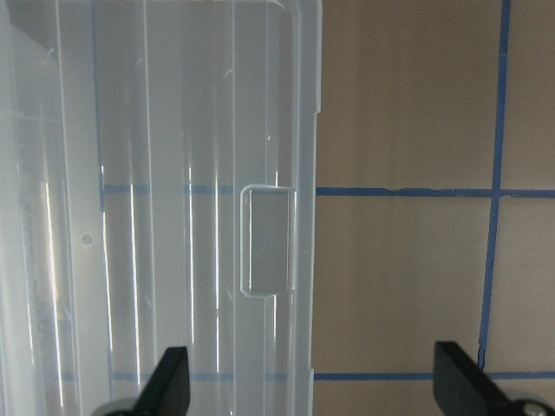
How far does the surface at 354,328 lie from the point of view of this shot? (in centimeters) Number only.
50.2
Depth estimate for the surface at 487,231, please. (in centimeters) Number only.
48.8
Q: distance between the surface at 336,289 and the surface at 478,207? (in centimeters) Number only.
19.7
